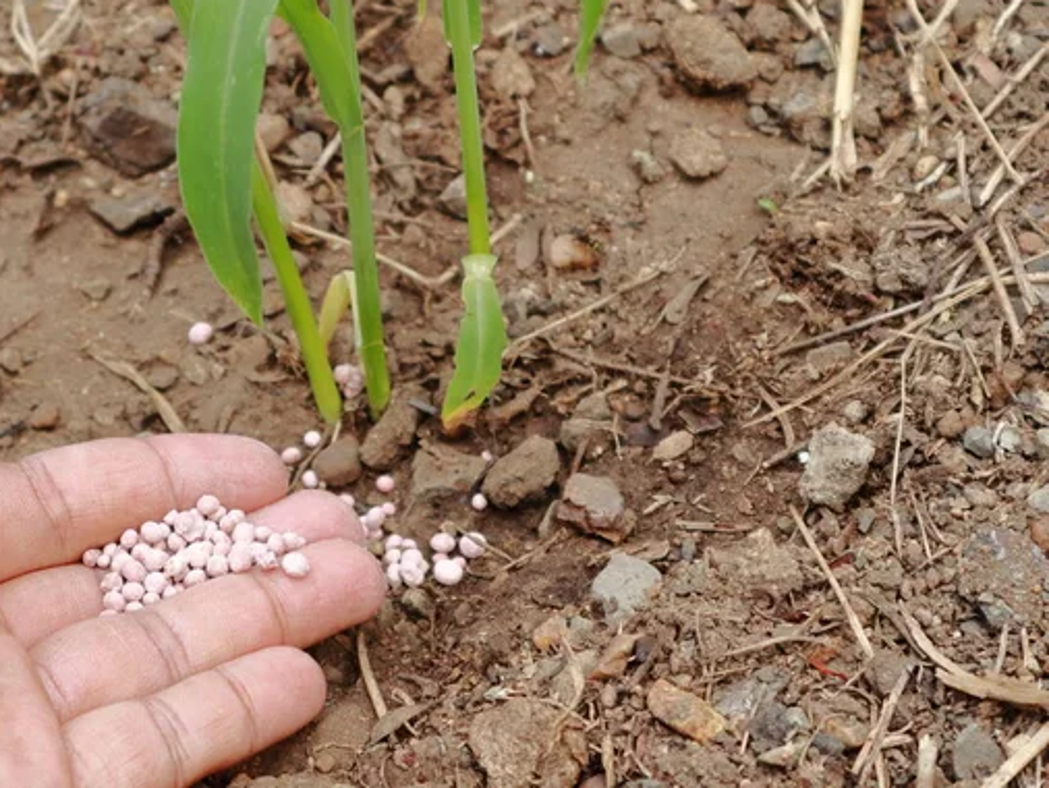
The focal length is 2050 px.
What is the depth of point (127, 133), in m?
0.478
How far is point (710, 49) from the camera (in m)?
0.463
